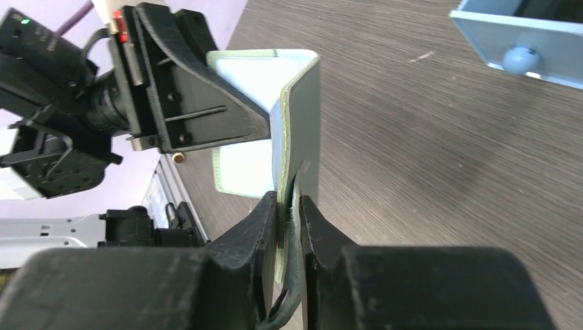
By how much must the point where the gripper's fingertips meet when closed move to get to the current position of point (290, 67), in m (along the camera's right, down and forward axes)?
(0.001, -0.075, 0.025)

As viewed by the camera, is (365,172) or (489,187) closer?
(489,187)

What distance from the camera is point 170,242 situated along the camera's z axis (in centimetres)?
48.5

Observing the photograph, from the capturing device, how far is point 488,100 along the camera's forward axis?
233mm

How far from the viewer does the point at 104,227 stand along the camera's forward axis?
0.421 m

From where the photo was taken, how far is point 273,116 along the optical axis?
13.8cm

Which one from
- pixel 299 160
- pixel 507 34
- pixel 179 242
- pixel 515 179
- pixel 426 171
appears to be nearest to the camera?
pixel 299 160

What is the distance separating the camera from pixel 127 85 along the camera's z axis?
7.88 inches

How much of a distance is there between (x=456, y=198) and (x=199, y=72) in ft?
0.700

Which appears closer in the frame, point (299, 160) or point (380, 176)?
point (299, 160)

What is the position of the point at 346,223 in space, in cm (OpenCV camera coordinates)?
(5.5, 5.9, 30.6)

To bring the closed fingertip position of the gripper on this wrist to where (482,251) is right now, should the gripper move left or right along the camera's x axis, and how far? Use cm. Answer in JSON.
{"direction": "right", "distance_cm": 2.6}

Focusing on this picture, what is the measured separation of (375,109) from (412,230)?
0.419ft

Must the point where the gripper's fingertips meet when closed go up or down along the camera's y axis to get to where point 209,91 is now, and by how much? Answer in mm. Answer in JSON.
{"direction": "up", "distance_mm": 65}

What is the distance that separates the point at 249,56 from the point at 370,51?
19.2 centimetres

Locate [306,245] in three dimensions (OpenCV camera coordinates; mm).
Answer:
(4, 22, 84)

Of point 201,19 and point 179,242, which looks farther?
point 179,242

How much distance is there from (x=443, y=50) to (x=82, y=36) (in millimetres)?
605

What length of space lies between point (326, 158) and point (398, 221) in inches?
4.43

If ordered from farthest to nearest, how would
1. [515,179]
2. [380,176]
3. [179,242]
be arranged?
[179,242], [380,176], [515,179]

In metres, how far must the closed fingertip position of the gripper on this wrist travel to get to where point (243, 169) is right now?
0.067

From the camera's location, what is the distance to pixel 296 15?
44.6 centimetres

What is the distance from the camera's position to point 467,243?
0.733 ft

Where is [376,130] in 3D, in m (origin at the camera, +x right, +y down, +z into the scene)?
(0.085, -0.036, 0.303)

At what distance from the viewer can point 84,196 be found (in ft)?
2.271

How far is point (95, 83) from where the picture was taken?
0.779ft

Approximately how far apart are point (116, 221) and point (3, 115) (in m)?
0.340
